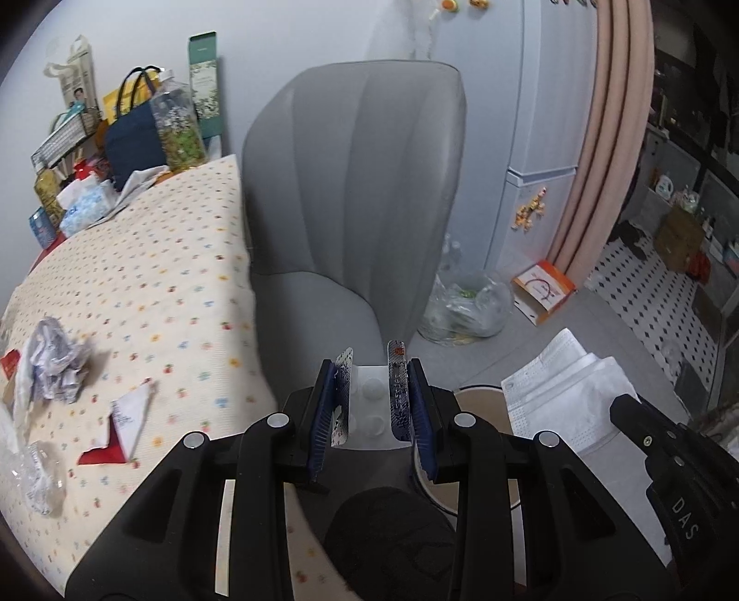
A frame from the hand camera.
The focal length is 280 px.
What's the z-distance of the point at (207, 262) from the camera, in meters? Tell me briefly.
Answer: The point at (207, 262) has a depth from the camera of 0.236 meters.
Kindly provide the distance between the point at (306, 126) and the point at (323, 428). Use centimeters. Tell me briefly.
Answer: As the crow flies, the point at (306, 126) to the point at (323, 428) is 55.1 centimeters.
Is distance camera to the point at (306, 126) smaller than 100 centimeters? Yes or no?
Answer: yes
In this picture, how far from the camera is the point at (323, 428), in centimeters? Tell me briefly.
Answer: The point at (323, 428) is at a depth of 8.4 centimeters.
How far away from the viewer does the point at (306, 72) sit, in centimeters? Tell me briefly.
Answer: In camera coordinates, the point at (306, 72) has a depth of 45.0 centimeters.
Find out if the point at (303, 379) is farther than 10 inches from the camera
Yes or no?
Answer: yes
